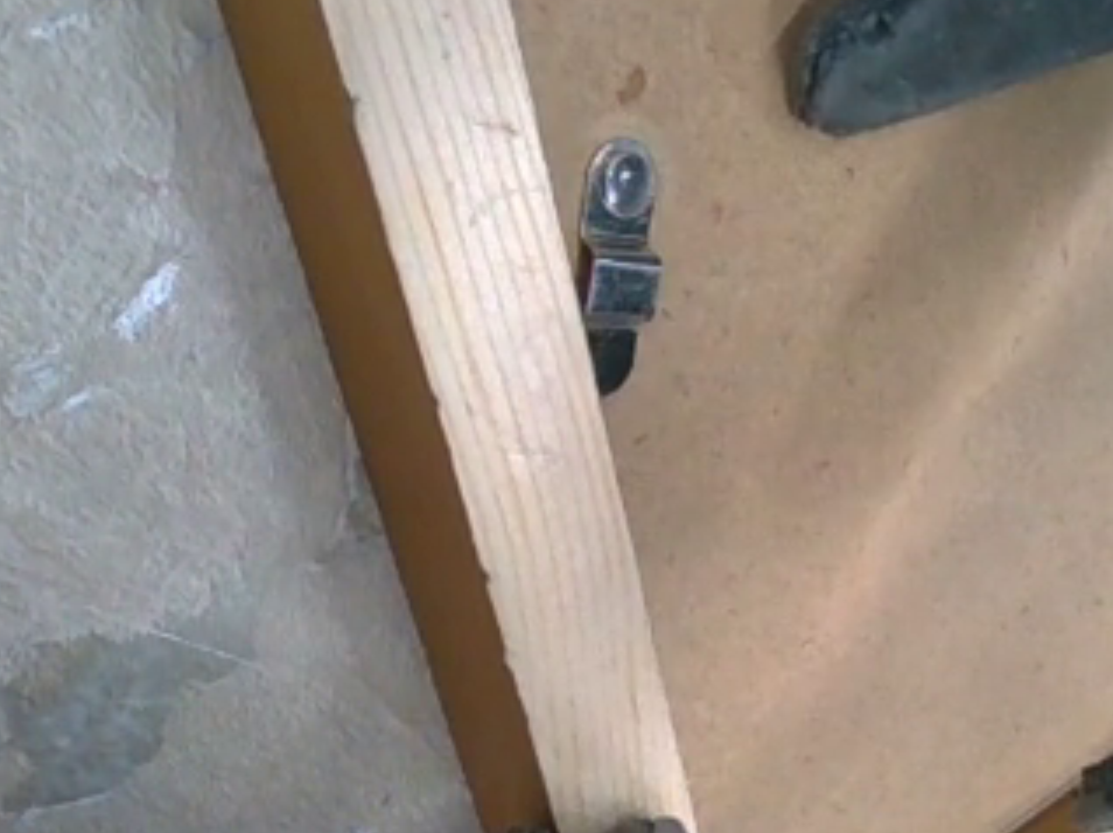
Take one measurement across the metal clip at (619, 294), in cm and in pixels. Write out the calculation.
Physical size ≈ 2.2 cm
Opposite edges: (619, 138), (619, 386)
Size in the image = 386 - 138 = 248 px
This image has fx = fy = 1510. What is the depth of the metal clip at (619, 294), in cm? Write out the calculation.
Distance from the camera = focal length * physical size / size in the image = 1510 * 2.2 / 248 = 13.4 cm
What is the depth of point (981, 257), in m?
0.165
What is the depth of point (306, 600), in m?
0.141
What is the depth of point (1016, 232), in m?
0.167
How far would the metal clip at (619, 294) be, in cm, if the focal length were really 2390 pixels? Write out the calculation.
Distance from the camera = focal length * physical size / size in the image = 2390 * 2.2 / 248 = 21.2 cm
